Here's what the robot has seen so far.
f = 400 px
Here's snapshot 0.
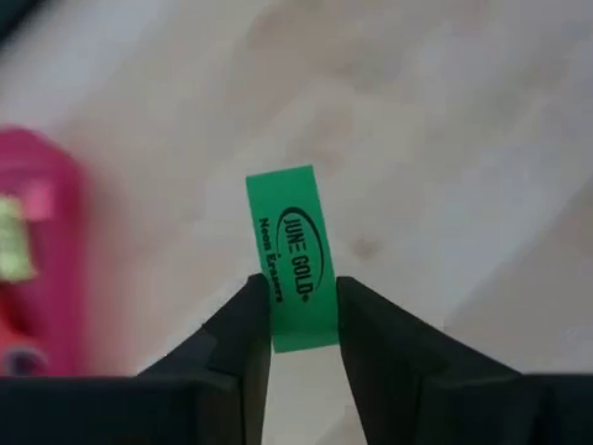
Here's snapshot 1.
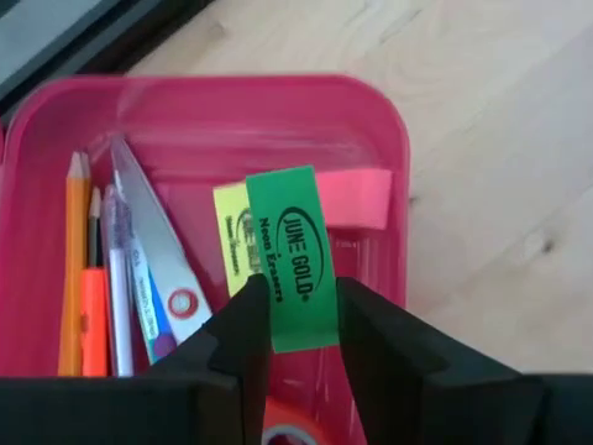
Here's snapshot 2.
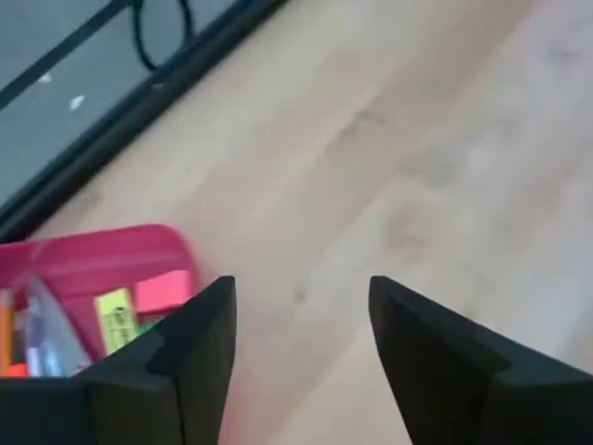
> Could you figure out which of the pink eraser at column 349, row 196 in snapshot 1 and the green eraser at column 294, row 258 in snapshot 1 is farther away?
Between the pink eraser at column 349, row 196 in snapshot 1 and the green eraser at column 294, row 258 in snapshot 1, the object deeper in the scene is the pink eraser.
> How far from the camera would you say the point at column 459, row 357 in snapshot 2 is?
The estimated depth of the point at column 459, row 357 in snapshot 2 from the camera is 0.067 m.
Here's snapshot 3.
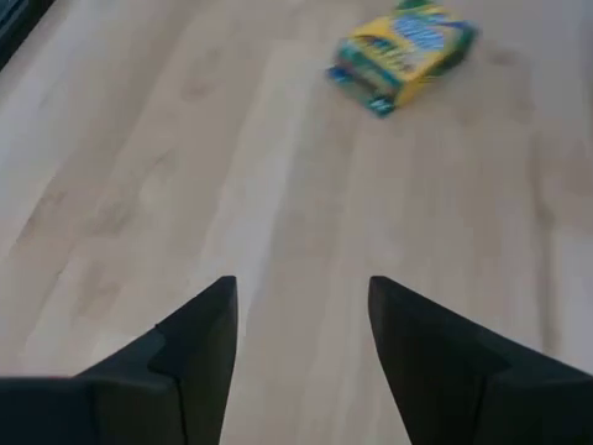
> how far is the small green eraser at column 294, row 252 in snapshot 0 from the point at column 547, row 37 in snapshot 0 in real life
The 3D distance between the point at column 547, row 37 in snapshot 0 and the small green eraser at column 294, row 252 in snapshot 0 comes to 0.202 m.
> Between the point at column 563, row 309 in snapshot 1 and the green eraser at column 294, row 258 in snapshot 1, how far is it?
The Euclidean distance from the green eraser at column 294, row 258 in snapshot 1 to the point at column 563, row 309 in snapshot 1 measures 0.109 m.
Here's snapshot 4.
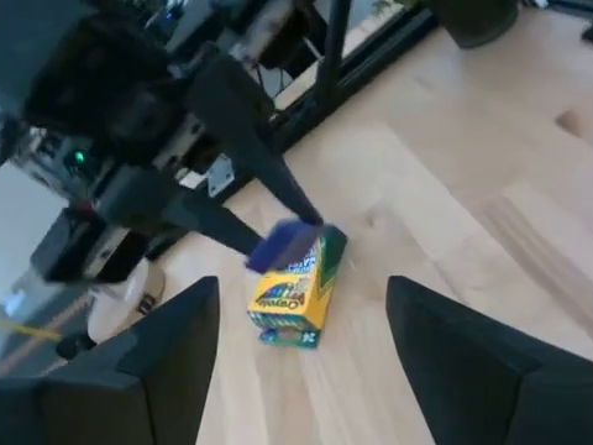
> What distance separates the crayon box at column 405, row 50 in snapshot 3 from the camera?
The crayon box at column 405, row 50 in snapshot 3 appears at a camera distance of 0.347 m.
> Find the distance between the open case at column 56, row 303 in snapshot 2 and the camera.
Along the camera's viewing axis, the open case at column 56, row 303 in snapshot 2 is 0.238 m out.
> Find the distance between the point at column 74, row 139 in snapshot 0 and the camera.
Seen from the camera, the point at column 74, row 139 in snapshot 0 lies at a depth of 0.230 m.
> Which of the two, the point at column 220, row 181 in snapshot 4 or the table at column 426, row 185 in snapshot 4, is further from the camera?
Comparing the point at column 220, row 181 in snapshot 4 with the table at column 426, row 185 in snapshot 4, the object at greater depth is the point at column 220, row 181 in snapshot 4.
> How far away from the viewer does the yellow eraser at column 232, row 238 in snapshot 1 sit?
In camera coordinates, the yellow eraser at column 232, row 238 in snapshot 1 has a depth of 0.155 m.
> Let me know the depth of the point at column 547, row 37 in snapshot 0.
The photo places the point at column 547, row 37 in snapshot 0 at a depth of 0.216 m.
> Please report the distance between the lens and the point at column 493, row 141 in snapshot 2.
The depth of the point at column 493, row 141 in snapshot 2 is 0.287 m.
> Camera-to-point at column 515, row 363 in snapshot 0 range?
Along the camera's viewing axis, the point at column 515, row 363 in snapshot 0 is 0.197 m out.
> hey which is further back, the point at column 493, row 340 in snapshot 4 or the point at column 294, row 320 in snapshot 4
Depth comparison of the point at column 493, row 340 in snapshot 4 and the point at column 294, row 320 in snapshot 4: the farther is the point at column 294, row 320 in snapshot 4.
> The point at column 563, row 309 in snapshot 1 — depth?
The distance from the camera to the point at column 563, row 309 in snapshot 1 is 0.149 m.
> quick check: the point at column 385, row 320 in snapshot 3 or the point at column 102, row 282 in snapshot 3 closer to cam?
Of the point at column 385, row 320 in snapshot 3 and the point at column 102, row 282 in snapshot 3, nearest the camera position is the point at column 385, row 320 in snapshot 3.
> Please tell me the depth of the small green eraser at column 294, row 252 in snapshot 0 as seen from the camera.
The estimated depth of the small green eraser at column 294, row 252 in snapshot 0 from the camera is 0.102 m.
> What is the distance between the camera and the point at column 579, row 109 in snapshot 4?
As far as I can tell, the point at column 579, row 109 in snapshot 4 is 0.330 m from the camera.
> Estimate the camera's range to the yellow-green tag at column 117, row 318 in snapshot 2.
The distance between the camera and the yellow-green tag at column 117, row 318 in snapshot 2 comes out to 0.235 m.
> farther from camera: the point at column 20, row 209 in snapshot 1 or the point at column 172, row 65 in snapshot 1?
Of the point at column 20, row 209 in snapshot 1 and the point at column 172, row 65 in snapshot 1, the one farther from the camera is the point at column 172, row 65 in snapshot 1.
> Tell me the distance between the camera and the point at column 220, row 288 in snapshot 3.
Measured from the camera, the point at column 220, row 288 in snapshot 3 is 0.097 m away.
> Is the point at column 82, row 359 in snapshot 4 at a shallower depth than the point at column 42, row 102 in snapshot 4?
Yes.
